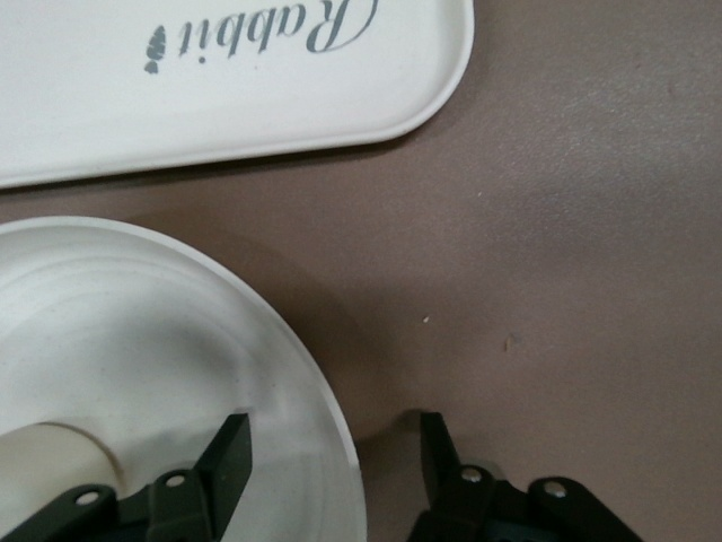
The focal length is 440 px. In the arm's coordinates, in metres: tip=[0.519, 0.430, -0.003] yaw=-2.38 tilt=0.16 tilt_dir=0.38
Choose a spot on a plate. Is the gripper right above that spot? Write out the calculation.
Plate: at (137, 341)
Spot straight below the gripper: (335, 431)
Error right in the picture ≈ -0.074 m
Error up in the picture ≈ 0.035 m
Picture right, in the arm's axes = (cos(yaw), sin(yaw)) = (cos(-2.38), sin(-2.38)) = (-0.724, -0.690)
Picture up, in the arm's axes = (-sin(yaw), cos(yaw)) = (0.690, -0.724)
Move = error right × picture right + error up × picture up = -0.074 × (-0.724, -0.690) + 0.035 × (0.690, -0.724) = (0.078, 0.026) m
New position = tip + move = (0.519, 0.430) + (0.078, 0.026) = (0.597, 0.456) m
Distance to move = √(0.078² + 0.026²) = 0.082 m
Lined up (within 0.02 m)? 0.082 ≥ 0.02, so no
